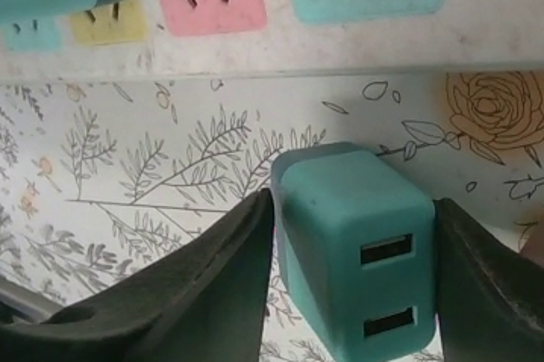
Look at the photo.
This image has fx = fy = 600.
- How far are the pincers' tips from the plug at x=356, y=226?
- approximately 2.7 centimetres
